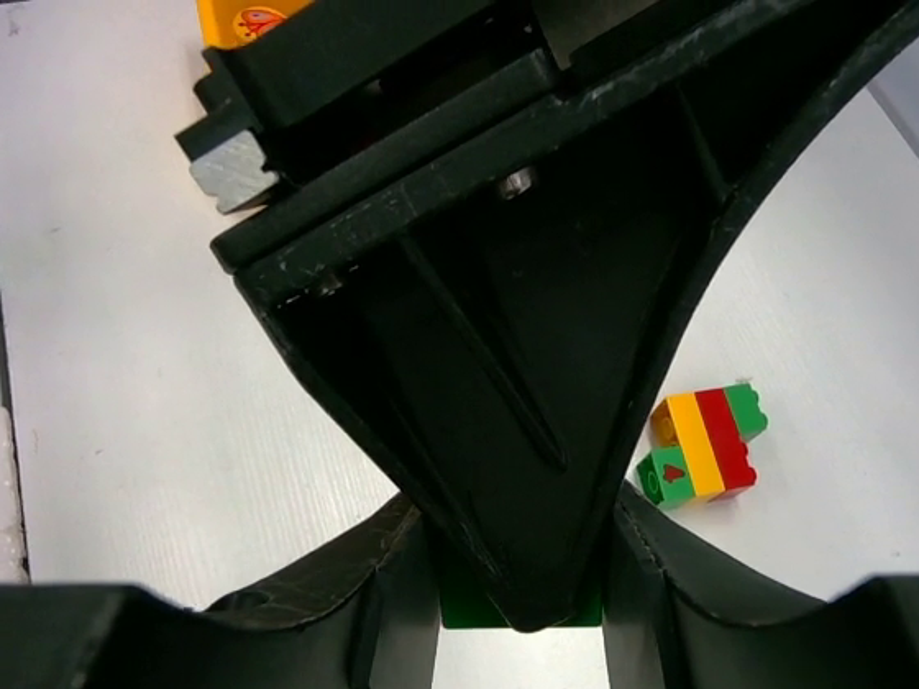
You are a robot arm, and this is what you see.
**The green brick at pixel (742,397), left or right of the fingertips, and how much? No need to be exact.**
It comes to 5 inches to the right.

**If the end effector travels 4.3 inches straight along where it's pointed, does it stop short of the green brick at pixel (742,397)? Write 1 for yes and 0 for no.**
1

